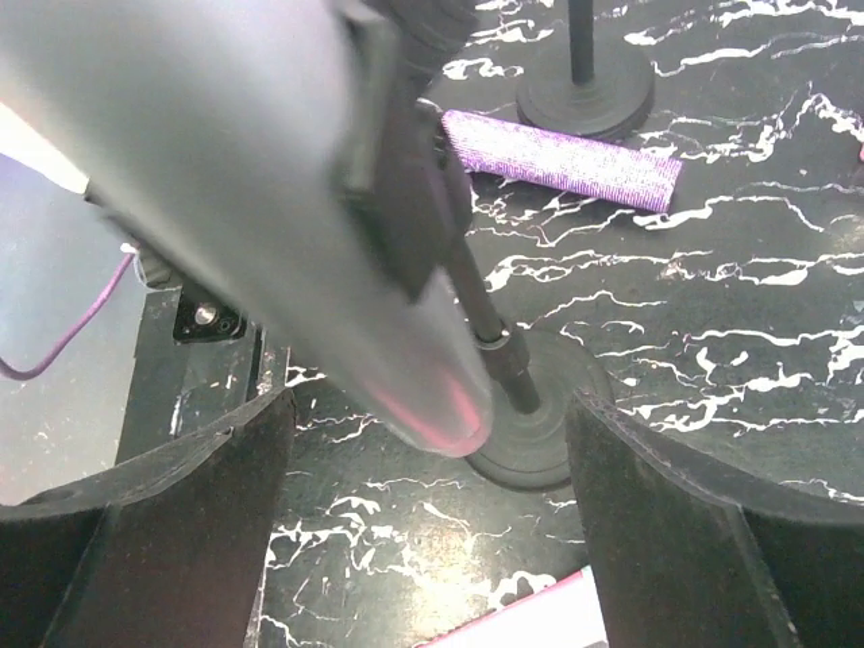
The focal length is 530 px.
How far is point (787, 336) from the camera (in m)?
0.330
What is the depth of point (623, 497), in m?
0.103
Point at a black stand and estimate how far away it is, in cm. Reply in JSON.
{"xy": [536, 435], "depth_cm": 34.8}
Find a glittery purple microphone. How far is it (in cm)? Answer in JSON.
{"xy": [560, 161], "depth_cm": 38.3}
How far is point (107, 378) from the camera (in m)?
0.477
